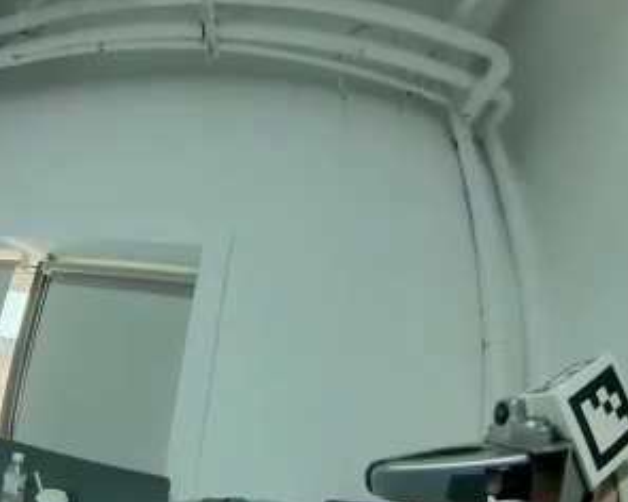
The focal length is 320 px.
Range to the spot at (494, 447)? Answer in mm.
Roughly 206 millimetres from the viewpoint.
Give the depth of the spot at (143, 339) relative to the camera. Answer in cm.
It's roughly 107.1 centimetres from the lens.
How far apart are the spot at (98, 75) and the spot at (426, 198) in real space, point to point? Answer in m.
Around 1.800 metres.
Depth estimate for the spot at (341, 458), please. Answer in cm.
Its depth is about 88.6 centimetres.
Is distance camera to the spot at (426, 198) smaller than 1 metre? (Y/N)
N
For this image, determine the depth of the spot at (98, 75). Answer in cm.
153.9 centimetres.
